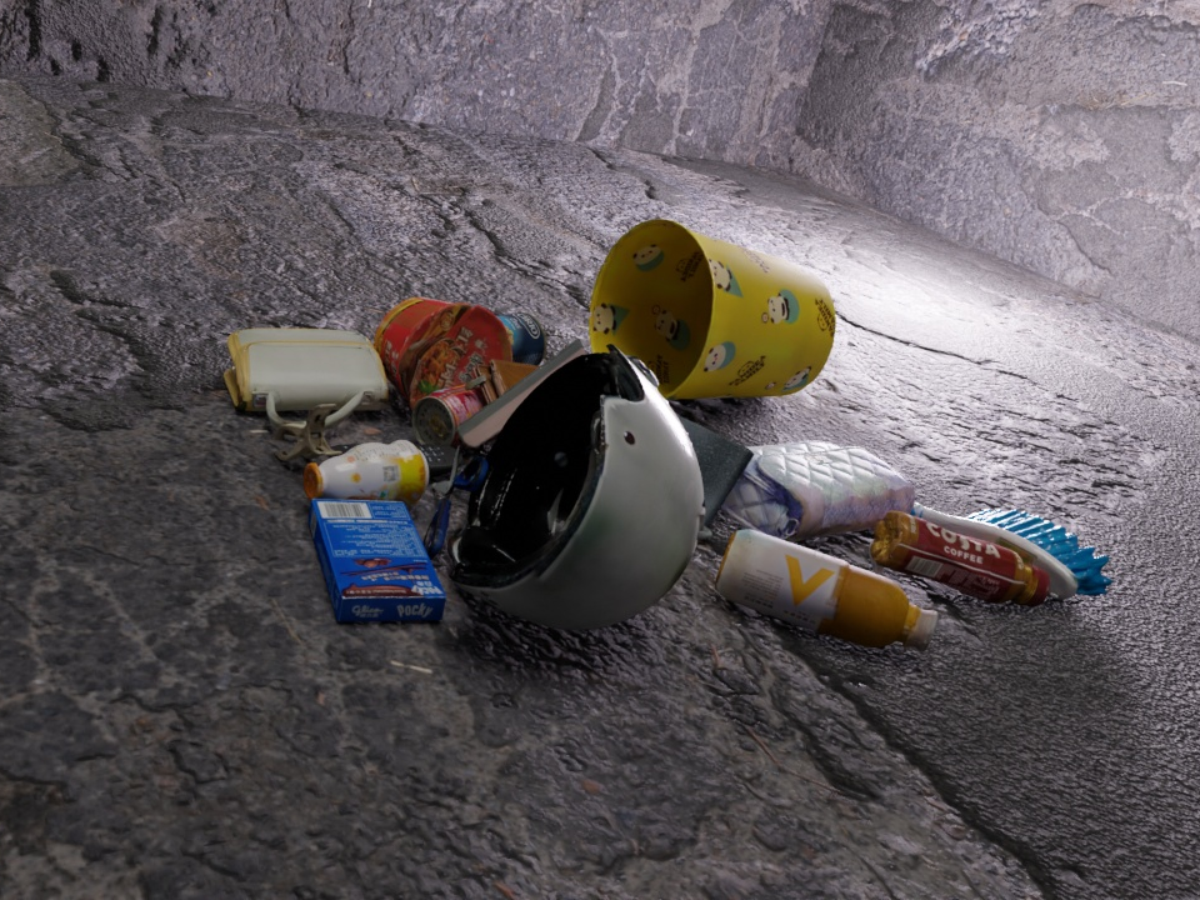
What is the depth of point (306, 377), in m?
1.185
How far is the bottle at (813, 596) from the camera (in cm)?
101.5
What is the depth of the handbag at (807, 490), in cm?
122.1
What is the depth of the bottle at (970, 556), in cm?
113.6
